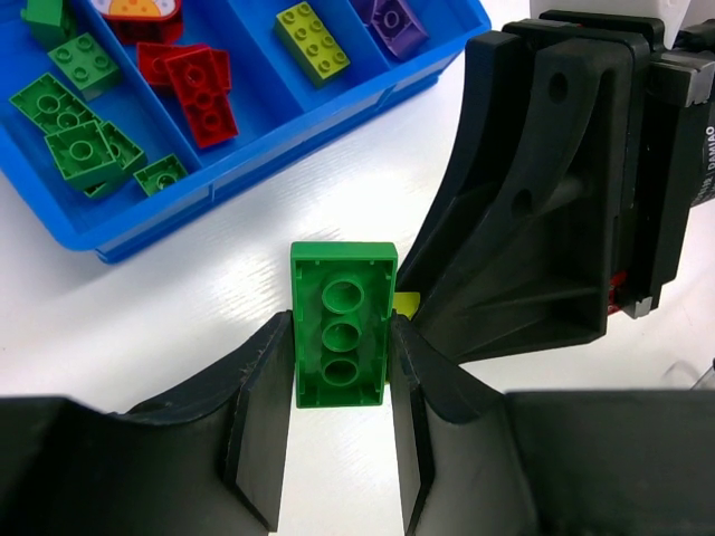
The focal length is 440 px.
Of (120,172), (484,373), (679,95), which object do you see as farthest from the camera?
(484,373)

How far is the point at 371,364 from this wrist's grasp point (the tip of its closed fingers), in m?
0.018

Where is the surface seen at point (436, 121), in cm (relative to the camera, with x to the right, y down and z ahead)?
(7.1, -14.1, 41.8)

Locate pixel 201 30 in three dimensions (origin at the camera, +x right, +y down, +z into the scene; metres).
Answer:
(-0.129, -0.192, 0.349)

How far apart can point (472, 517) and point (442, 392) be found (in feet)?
0.093

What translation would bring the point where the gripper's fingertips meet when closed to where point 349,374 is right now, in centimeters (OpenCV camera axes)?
(0.2, 1.8, 0.0)

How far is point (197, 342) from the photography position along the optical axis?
32.0 centimetres

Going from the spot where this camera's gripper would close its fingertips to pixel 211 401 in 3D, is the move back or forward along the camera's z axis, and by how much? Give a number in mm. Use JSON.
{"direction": "back", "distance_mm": 73}

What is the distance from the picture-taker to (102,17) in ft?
0.905

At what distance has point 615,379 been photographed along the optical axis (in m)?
0.445

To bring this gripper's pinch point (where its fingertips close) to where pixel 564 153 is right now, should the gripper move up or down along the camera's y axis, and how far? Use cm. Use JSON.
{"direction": "up", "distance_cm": 5.0}

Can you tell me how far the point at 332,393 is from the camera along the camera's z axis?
153 millimetres

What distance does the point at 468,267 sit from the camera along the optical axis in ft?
0.485

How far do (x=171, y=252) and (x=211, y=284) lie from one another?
37mm

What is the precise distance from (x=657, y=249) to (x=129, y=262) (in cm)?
31.5

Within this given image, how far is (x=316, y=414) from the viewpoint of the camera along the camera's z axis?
1.119ft

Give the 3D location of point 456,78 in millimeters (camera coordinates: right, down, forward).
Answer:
(94, -189, 433)

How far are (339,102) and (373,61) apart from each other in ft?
0.271

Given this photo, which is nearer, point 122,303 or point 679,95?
point 679,95

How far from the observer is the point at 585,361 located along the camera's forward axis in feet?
1.428

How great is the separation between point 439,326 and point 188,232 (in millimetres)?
238

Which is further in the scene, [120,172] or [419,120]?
[419,120]

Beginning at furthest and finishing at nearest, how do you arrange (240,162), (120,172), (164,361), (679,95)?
(164,361), (120,172), (240,162), (679,95)

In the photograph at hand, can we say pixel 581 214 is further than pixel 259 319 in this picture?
No

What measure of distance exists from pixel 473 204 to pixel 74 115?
0.281 metres

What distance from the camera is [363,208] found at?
0.380m

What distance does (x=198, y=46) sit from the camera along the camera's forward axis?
0.979ft
